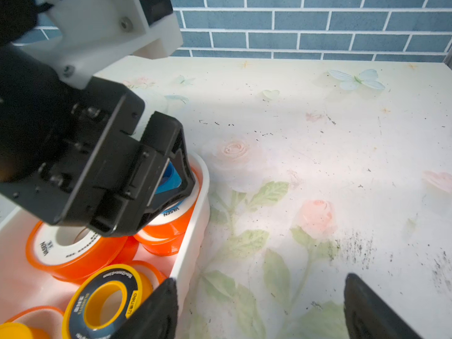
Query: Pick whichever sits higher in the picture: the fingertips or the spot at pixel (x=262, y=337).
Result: The fingertips.
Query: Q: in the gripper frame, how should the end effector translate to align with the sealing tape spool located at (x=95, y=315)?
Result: 125 mm to the left / 83 mm down.
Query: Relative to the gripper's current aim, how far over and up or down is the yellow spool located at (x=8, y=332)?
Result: 182 mm to the left / 84 mm down.
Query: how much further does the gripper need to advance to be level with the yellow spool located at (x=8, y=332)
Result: ~22 mm.
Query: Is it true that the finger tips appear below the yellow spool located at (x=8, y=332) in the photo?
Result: No.
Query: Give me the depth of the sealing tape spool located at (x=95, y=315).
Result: ~163 mm.
